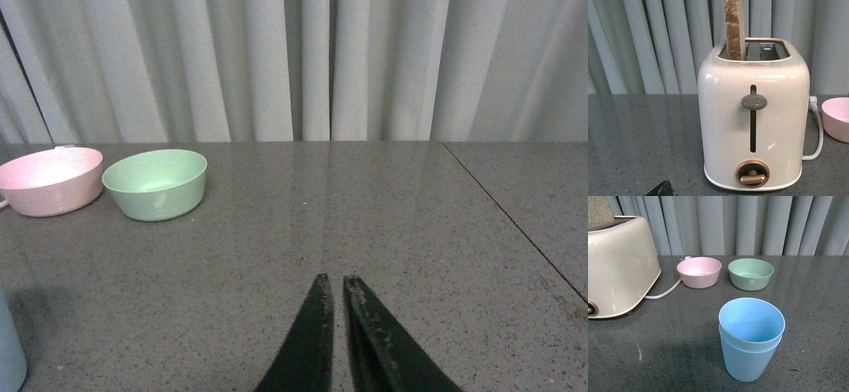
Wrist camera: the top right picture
The forward distance from the fingertips along the approach axis to the cream toaster @ (754,113) is 134 mm.
